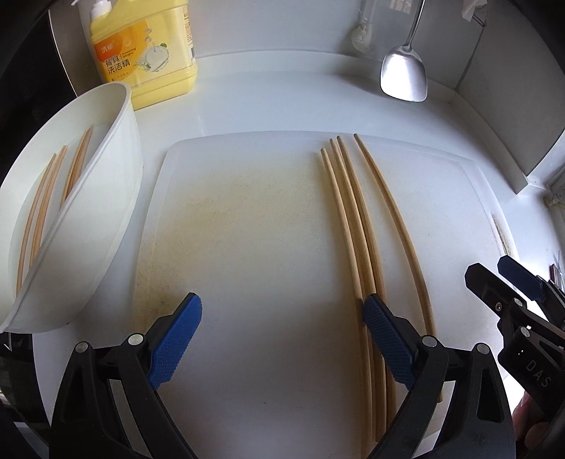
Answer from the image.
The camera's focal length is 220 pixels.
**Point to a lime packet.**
Not in frame

**Of the white cutting board at pixel (247, 230) and the spot at pixel (140, 91), which sits deeper in the scene?**
spot at pixel (140, 91)

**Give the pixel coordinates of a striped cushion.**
No striped cushion in view

**Say how far the spot at pixel (269, 370) is from the white tub at pixel (106, 212). Measure in inches. Leave out the unit.**
5.5

